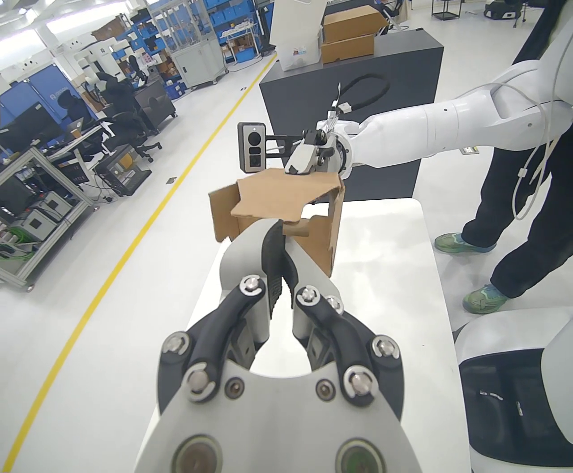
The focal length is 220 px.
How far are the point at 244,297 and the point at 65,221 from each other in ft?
10.672

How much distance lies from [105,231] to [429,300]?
9.257 feet

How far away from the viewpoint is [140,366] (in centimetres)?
122.5

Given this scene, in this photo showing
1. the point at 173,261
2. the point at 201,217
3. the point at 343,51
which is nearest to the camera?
the point at 343,51

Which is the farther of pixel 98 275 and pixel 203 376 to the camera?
pixel 98 275

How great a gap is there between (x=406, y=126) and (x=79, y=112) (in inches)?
164.05

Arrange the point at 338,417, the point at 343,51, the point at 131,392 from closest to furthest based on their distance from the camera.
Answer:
the point at 338,417, the point at 343,51, the point at 131,392

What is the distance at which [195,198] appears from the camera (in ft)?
6.940

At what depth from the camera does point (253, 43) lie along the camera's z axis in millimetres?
5516

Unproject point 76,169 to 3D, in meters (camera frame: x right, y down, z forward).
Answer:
(-2.403, -0.820, 2.389)

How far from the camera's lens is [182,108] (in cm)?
434.9

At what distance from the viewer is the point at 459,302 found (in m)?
1.004

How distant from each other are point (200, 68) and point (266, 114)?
10.850ft

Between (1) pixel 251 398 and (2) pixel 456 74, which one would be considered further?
(2) pixel 456 74

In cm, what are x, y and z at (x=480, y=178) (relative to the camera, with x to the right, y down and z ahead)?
(137.6, -41.9, 138.3)

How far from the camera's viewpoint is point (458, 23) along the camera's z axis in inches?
138.15

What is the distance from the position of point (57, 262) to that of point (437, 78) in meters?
3.420

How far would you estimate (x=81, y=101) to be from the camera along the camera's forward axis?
2.841 metres

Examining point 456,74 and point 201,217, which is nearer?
point 201,217

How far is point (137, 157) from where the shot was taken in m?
2.842

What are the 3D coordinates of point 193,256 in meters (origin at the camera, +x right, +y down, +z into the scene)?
(-0.666, 0.134, 1.647)

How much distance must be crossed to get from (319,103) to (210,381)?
112.2 cm

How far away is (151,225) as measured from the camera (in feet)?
6.682
